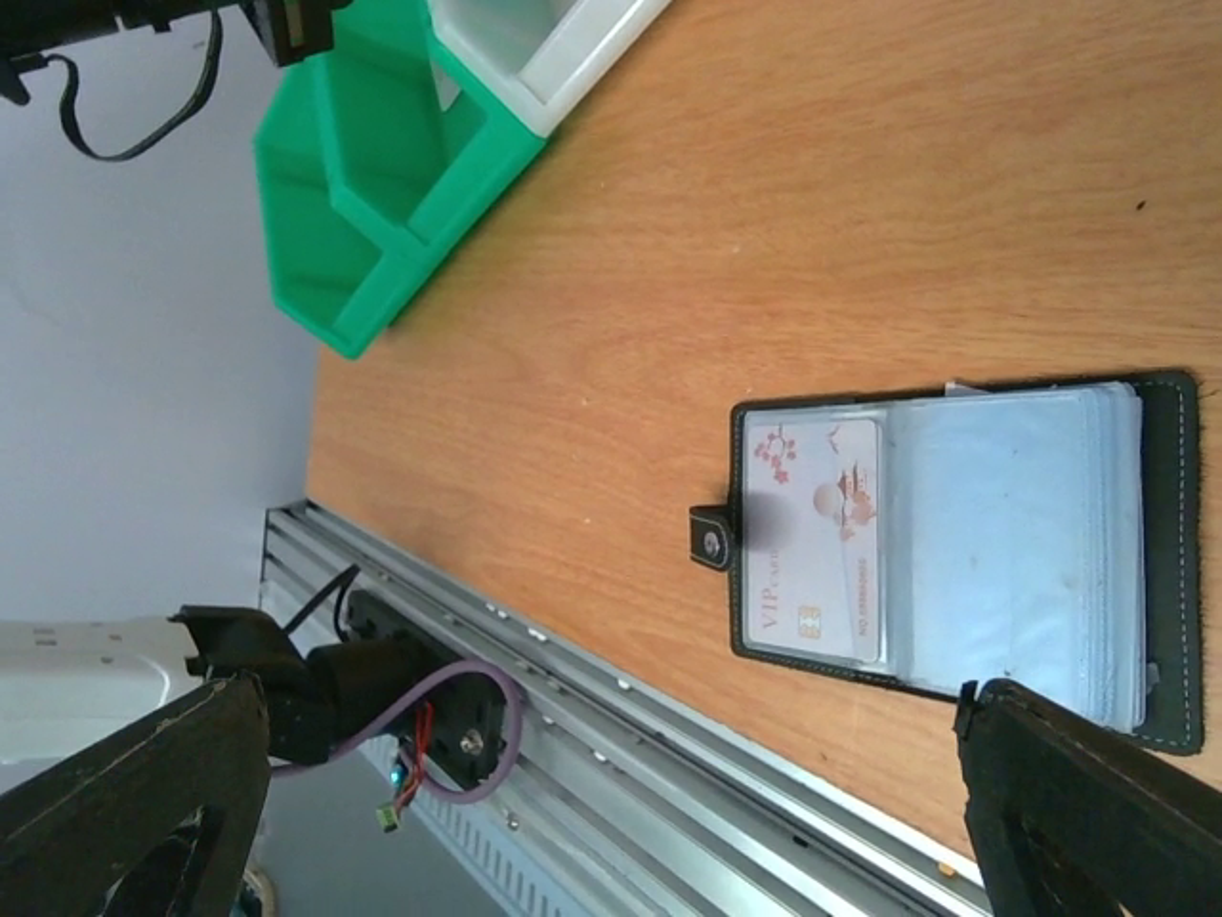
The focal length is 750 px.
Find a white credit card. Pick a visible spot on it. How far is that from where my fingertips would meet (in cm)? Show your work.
Where the fingertips would meet: pixel (610, 719), depth ≈ 9.5 cm
White credit card: pixel (808, 463), depth ≈ 28.1 cm
Forward = object depth − fingertip depth = 28.1 − 9.5 = 18.6 cm
Right of the fingertips ≈ 7.5 cm
Down from the fingertips ≈ -3.0 cm
Distance = √(forward² + right² + down²) = √(18.6² + 7.5² + (-3.0)²) = 20.3 cm
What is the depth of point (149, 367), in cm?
63.9
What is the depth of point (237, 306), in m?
0.673
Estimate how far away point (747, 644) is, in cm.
29.9
